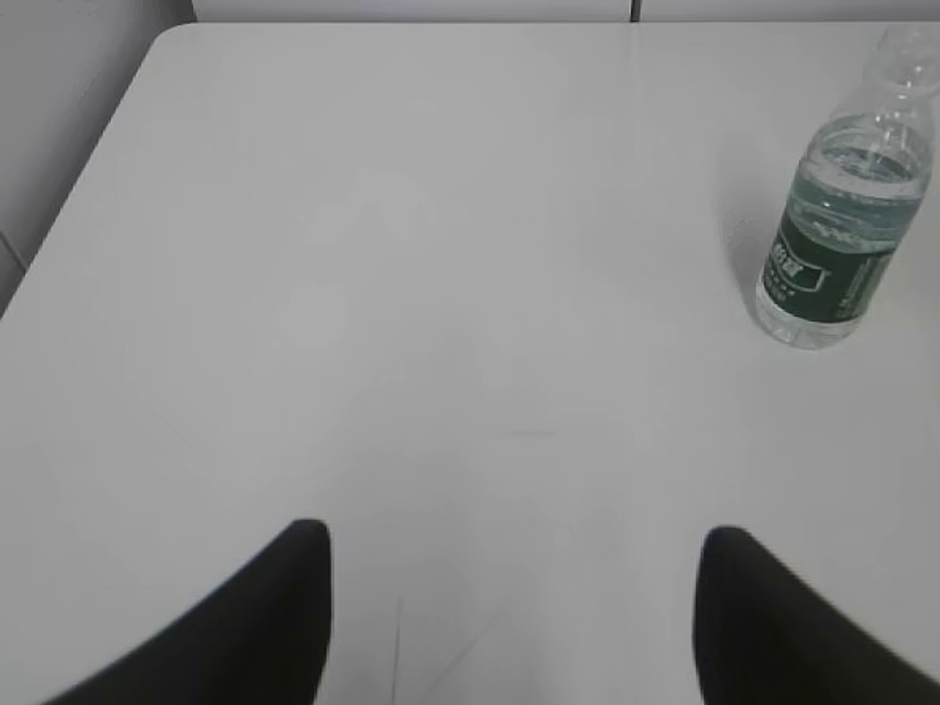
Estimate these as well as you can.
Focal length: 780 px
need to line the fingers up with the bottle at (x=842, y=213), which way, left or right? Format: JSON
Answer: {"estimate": "right"}
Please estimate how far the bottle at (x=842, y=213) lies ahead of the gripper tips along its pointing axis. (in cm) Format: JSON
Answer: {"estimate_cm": 27.6}
